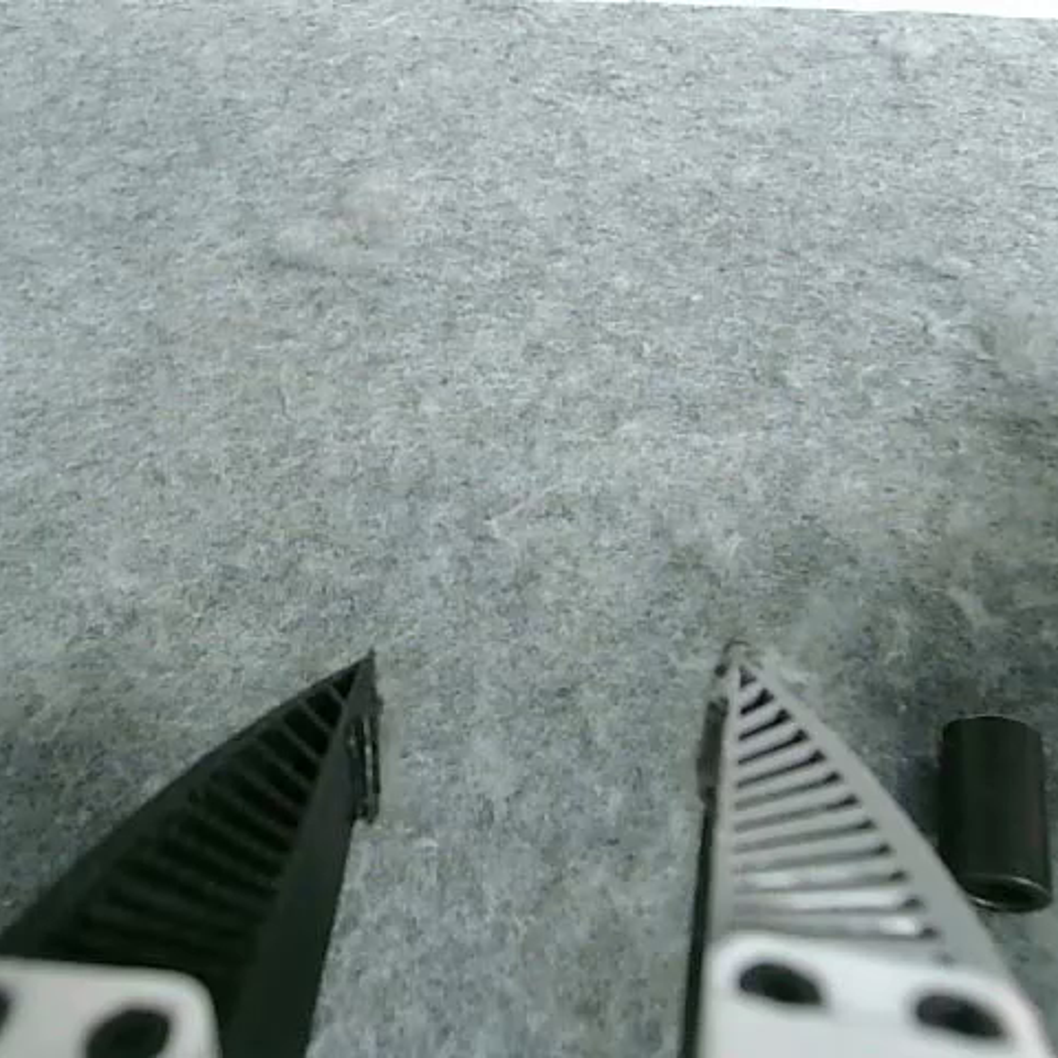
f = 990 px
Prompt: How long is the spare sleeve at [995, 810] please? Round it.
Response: It comes to about 4 cm.

